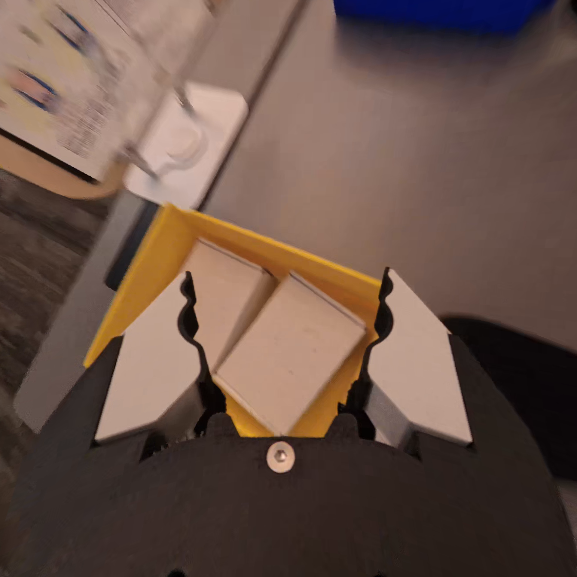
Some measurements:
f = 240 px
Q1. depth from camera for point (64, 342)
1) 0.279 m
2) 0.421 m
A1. 2) 0.421 m

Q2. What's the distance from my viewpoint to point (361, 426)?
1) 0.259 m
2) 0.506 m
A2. 1) 0.259 m

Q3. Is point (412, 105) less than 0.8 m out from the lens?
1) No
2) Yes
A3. 2) Yes

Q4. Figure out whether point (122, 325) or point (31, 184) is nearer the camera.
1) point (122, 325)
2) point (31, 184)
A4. 1) point (122, 325)

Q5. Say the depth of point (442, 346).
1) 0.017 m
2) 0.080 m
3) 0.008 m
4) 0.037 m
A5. 2) 0.080 m

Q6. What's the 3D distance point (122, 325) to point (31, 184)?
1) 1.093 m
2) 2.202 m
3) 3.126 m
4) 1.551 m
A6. 2) 2.202 m

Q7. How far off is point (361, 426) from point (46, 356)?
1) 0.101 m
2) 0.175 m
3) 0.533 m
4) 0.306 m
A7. 3) 0.533 m

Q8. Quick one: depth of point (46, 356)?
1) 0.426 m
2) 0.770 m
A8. 1) 0.426 m

